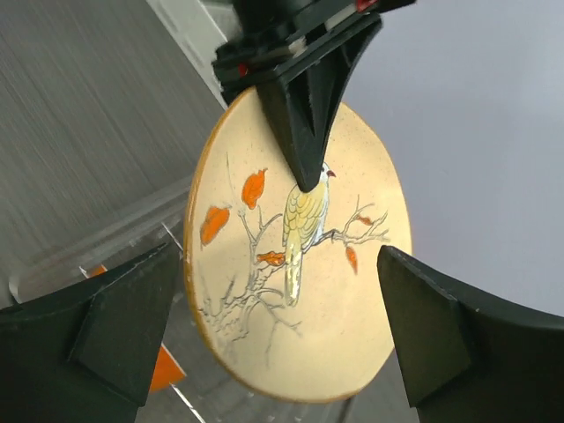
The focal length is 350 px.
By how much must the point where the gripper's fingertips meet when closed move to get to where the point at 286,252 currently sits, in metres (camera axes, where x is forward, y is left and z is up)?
(0.075, -0.005, -0.009)

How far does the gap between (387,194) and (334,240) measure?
0.06 m

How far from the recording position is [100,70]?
490mm

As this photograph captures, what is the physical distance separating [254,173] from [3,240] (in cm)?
28.0

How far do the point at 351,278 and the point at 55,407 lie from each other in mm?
204

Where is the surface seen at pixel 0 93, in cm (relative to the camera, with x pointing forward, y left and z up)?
(38.1, 31.5, 13.1)

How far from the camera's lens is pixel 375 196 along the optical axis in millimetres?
274

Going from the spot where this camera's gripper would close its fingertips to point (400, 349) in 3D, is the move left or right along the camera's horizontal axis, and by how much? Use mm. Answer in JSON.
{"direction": "right", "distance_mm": 44}

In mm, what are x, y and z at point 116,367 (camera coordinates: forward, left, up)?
(95, 46, -43)

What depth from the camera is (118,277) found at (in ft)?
0.33

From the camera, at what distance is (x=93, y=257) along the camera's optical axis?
0.37 metres

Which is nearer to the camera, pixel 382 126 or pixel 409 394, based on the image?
pixel 409 394

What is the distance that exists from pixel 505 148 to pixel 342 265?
57.7 centimetres

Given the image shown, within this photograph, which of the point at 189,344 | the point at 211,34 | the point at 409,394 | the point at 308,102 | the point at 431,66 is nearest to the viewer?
the point at 409,394

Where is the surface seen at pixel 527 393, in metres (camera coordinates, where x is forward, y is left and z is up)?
(0.061, -0.044, -0.033)

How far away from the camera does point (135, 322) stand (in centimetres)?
10.6

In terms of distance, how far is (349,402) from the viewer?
53.4 centimetres

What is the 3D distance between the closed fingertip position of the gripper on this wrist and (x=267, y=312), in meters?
0.07

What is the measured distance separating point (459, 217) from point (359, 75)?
375 millimetres

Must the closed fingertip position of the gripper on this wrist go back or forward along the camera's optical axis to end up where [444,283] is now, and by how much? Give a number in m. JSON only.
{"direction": "back", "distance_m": 0.051}

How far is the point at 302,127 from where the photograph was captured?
211 millimetres

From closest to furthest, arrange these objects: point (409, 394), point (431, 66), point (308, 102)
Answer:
point (409, 394) → point (308, 102) → point (431, 66)

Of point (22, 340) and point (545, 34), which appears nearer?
point (22, 340)

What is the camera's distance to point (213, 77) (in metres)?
0.64

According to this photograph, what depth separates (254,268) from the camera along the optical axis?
0.20 meters

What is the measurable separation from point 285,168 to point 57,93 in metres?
0.37

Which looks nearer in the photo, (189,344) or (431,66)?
(189,344)
